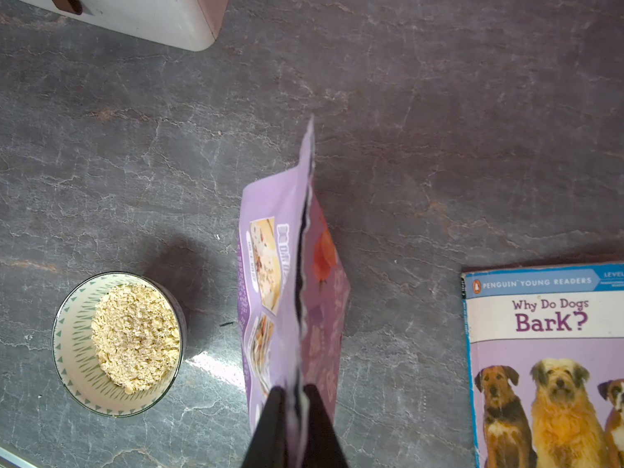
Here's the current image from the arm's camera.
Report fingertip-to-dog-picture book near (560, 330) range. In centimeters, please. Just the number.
30.6
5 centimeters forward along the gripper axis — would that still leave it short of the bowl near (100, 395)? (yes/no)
yes
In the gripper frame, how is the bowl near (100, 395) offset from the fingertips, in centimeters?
left: 17.2, then down: 13.8, then forward: 10.2
